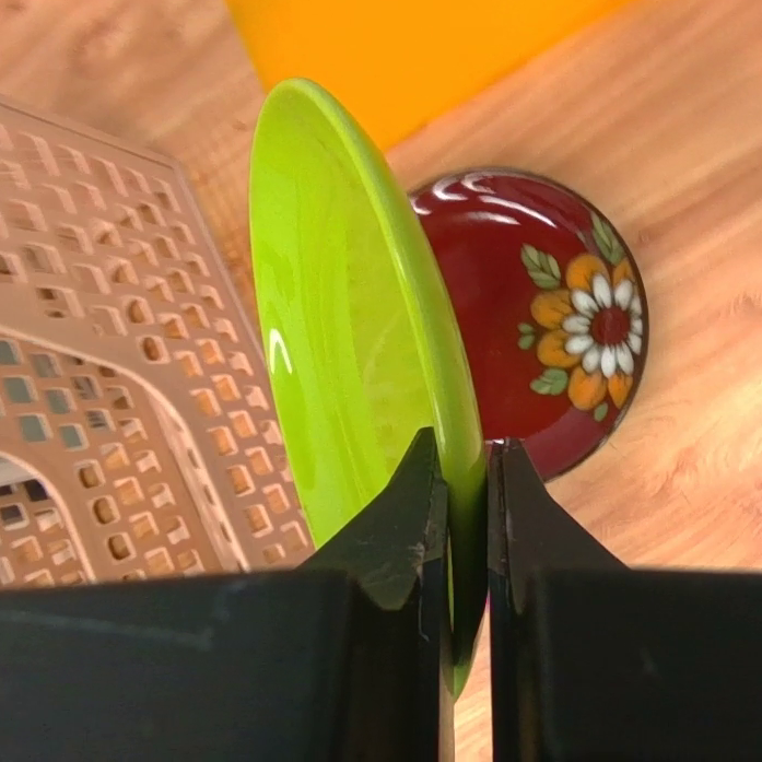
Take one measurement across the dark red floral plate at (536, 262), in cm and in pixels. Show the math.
Physical span ≈ 14.2 cm
Edge pixels: (503, 169), (592, 451)
Span in the image = √((592 − 503)² + (451 − 169)²) = 296 px
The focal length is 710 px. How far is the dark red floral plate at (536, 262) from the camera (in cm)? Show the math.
Distance = focal length × physical span ÷ span in the image = 710 × 14.2 ÷ 296 = 34.1 cm
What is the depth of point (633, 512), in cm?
34.5
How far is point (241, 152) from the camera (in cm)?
40.6
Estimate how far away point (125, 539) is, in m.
0.352
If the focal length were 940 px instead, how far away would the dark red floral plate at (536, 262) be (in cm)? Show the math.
Distance = focal length × physical span ÷ span in the image = 940 × 14.2 ÷ 296 = 45.1 cm
